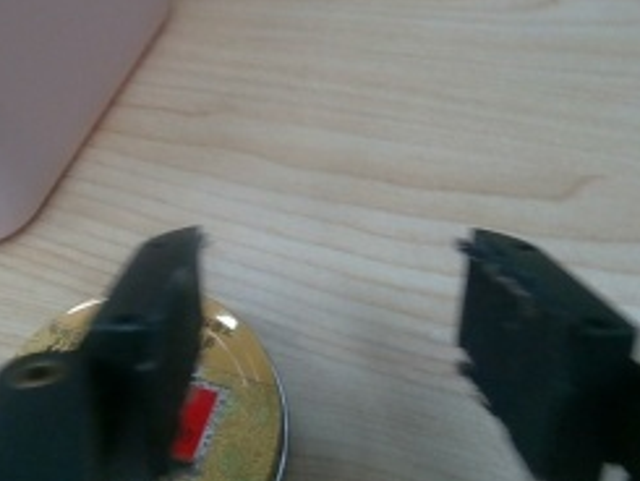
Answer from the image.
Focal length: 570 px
Quick one: pixel (367, 113) or pixel (502, 396), which is farther out from the camera?
(1) pixel (502, 396)
(2) pixel (367, 113)
2
what is distance of pixel (361, 341) to the camera
(1) 31.9 centimeters
(2) 15.7 centimeters
2
Which of these is closer to the viewer: pixel (301, 71) or pixel (312, 192)?
(1) pixel (301, 71)
(2) pixel (312, 192)
2
What depth would a depth sensor at the camera report for pixel (165, 202)?
(1) 29.7 centimeters
(2) 18.7 centimeters
(3) 47.0 centimeters
2
